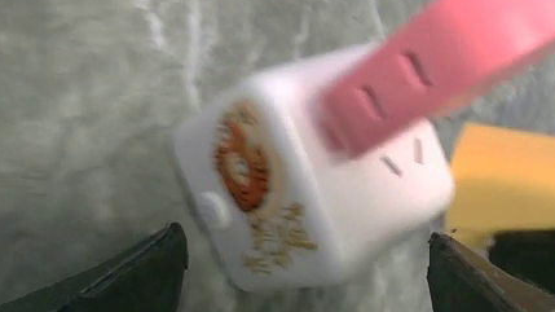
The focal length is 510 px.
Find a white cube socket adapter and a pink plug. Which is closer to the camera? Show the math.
White cube socket adapter: at (295, 214), depth: about 12.6 cm
Pink plug: at (525, 3), depth: about 8.5 cm
Comparison: 8.5 < 12.6
Closer to the camera: pink plug
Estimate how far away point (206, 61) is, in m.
0.175
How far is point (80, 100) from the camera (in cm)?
14.4
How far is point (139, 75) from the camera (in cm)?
15.7
